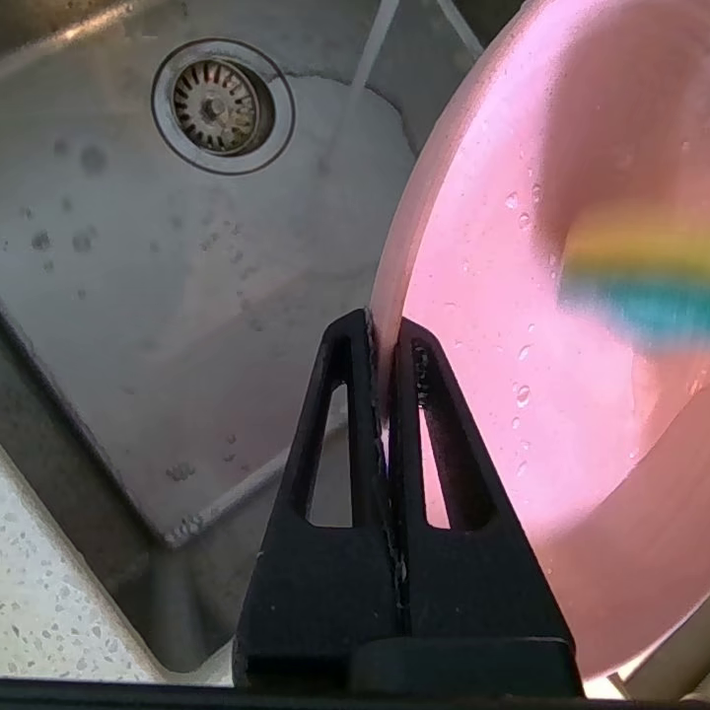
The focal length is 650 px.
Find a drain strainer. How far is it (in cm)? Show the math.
Position in the image: (222, 102)
Edges: (152, 106), (293, 106)
Apparent span = 293 - 152 = 141 px
Actual span ≈ 11.9 cm
Depth = focal length · actual span / apparent span = 650 · 11.9 / 141 = 54.9 cm
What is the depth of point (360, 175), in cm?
57.3
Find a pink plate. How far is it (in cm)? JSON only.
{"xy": [682, 105], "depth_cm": 17.5}
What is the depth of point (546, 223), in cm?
16.7
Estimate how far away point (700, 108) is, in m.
0.178
